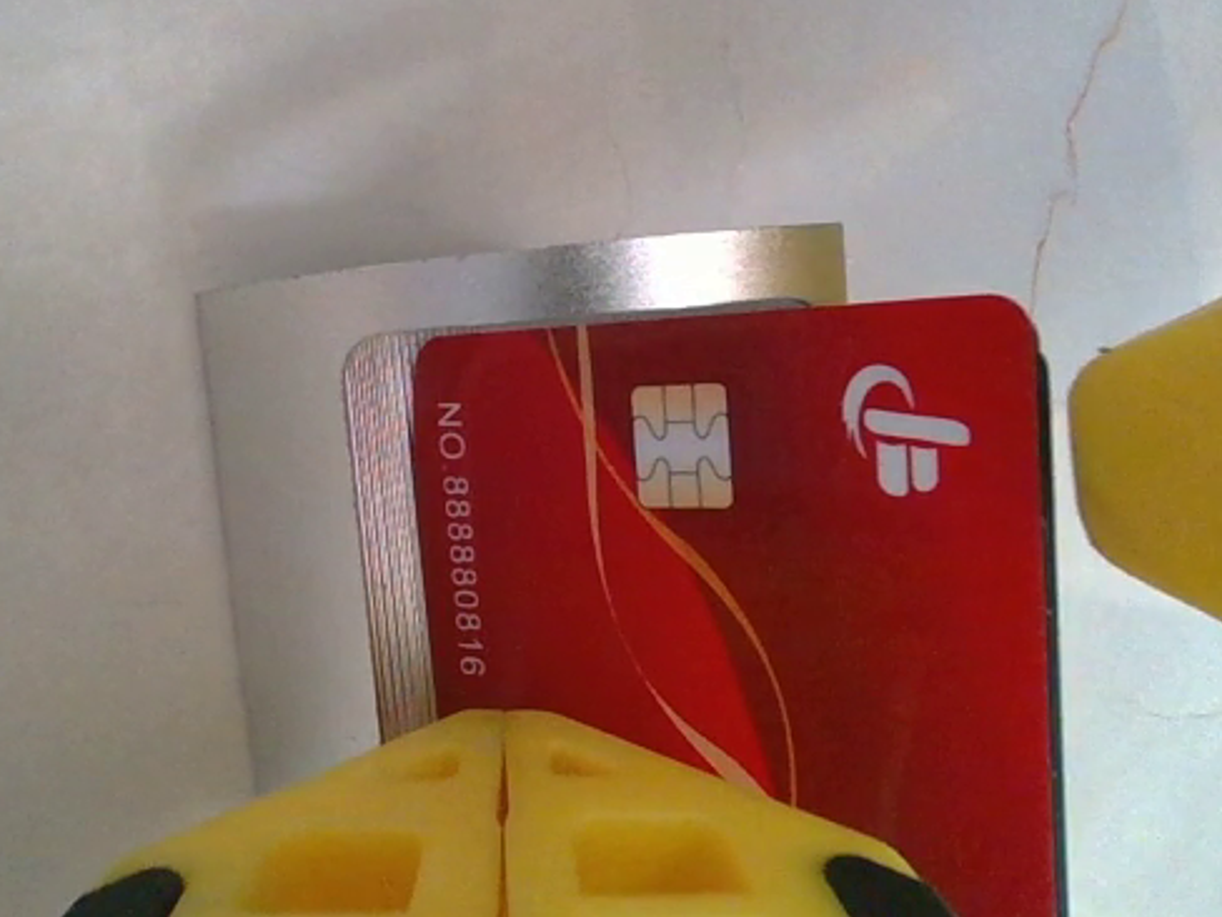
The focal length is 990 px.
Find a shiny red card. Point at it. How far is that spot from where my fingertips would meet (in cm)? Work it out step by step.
Where the fingertips would meet: at (503, 761), depth ≈ 9.4 cm
Shiny red card: at (732, 539), depth ≈ 8.0 cm
Forward = object depth − fingertip depth = 8.0 − 9.4 = -1.4 cm
Right of the fingertips ≈ 1.8 cm
Down from the fingertips ≈ -2.3 cm
Straight-line distance = √(forward² + right² + down²) = √((-1.4)² + 1.8² + (-2.3)²) = 3.2 cm
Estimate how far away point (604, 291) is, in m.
0.080
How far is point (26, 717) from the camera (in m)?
0.092
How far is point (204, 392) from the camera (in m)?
0.100
